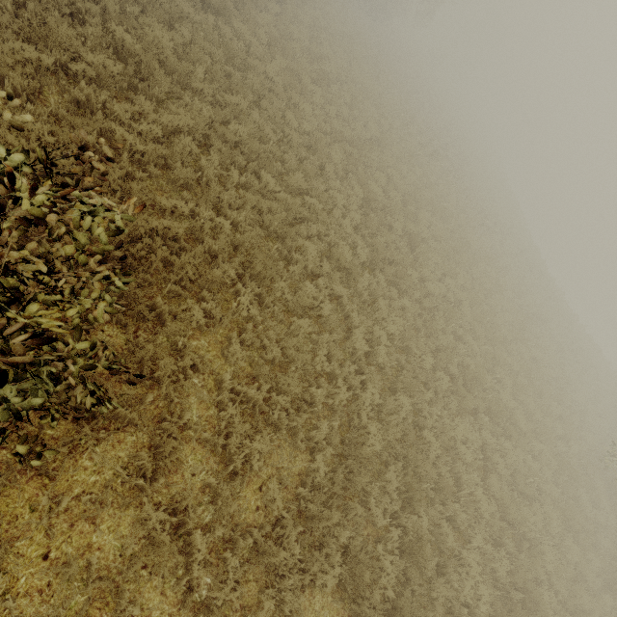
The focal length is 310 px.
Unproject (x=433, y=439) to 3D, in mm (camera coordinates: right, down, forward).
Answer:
(2820, 2951, 6969)

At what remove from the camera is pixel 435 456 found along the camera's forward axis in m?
7.50

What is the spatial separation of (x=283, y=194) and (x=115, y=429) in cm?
608

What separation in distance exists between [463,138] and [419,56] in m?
23.6

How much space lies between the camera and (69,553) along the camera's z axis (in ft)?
10.5

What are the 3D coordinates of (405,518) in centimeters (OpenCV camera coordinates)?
(180, 389, 572)

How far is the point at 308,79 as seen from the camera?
1198cm

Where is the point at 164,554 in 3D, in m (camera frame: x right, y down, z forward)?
(-1.72, 2.93, 3.67)

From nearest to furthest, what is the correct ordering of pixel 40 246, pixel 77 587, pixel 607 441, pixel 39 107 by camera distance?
1. pixel 40 246
2. pixel 77 587
3. pixel 39 107
4. pixel 607 441

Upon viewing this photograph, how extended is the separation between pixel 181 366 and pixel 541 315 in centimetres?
2257

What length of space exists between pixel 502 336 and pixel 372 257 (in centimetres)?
698

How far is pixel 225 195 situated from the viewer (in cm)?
664

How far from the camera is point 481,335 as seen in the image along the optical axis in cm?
1171

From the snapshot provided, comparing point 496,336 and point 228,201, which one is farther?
point 496,336

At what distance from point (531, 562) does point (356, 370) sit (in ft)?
20.8

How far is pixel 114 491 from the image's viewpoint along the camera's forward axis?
3.65 m

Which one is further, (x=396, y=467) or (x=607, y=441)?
(x=607, y=441)

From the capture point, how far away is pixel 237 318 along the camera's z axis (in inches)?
222

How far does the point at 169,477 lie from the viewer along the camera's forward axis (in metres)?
4.04

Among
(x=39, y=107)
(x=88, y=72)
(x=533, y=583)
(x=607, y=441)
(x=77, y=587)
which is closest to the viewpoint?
(x=77, y=587)

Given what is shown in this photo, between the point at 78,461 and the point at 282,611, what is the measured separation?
10.6 ft

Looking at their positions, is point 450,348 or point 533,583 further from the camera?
point 450,348
